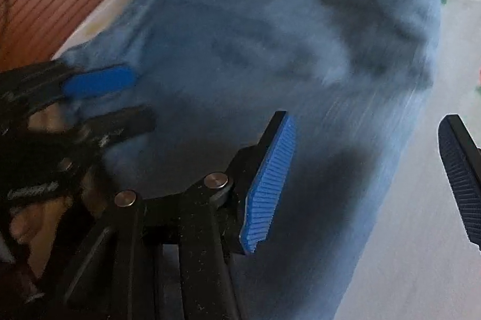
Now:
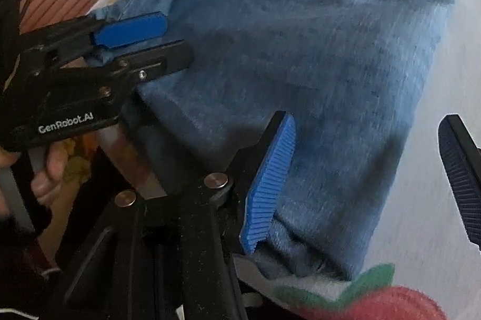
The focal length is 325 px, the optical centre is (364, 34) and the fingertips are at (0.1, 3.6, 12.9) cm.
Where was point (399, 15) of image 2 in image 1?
[369, 104]
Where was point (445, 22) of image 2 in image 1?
[420, 111]
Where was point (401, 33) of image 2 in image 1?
[369, 127]
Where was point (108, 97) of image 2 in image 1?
[69, 171]
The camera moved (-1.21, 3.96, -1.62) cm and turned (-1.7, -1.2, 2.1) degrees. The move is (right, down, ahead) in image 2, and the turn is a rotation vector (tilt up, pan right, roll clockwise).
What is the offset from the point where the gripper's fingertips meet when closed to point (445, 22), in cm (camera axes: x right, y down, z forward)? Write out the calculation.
Same point in image 1: (420, 111)
Lens distortion: small
Without the rotation = (420, 111) rotated by (1.7, 1.2, -2.1) degrees = (429, 99)
Shift in y = 99 - 22 = 77 px
Pixels from centre = 99 - 34 = 65 px
Depth = (focal length · move down - pixels from centre · move ahead) / shift = (325 · 3.96 - 65 · (-1.62)) / 77 = (1287 - (-105.3)) / 77 = 1392.3 / 77 = 18.1 cm
Right of the camera = (x - centre x) · depth / focal length = (445 - 364) · 18.1 / 325 = 4.5 cm
Down from the camera = (y - centre y) · depth / focal length = (22 - 34) · 18.1 / 325 = -0.7 cm
From the fingertips = (right, down, depth) - fingertips = (4.5, -0.7, 18.1) - (0.1, 3.6, 12.9) = (4.4, -4.3, 5.2) cm
Is that point where the fingertips would close? no
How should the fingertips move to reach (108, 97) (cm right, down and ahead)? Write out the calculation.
Same point in image 1: (69, 171)
Lens distortion: too large to triangulate
Depth by eye ≈ 11.4 cm
Right of the camera ≈ -11.9 cm
Down from the camera ≈ 3.0 cm
From the fingertips = (right, down, depth) - fingertips = (-11.9, 3.0, 11.4) - (0.1, 3.6, 12.9) = (-12.0, -0.6, -1.5) cm
Is that point where the fingertips would close? no
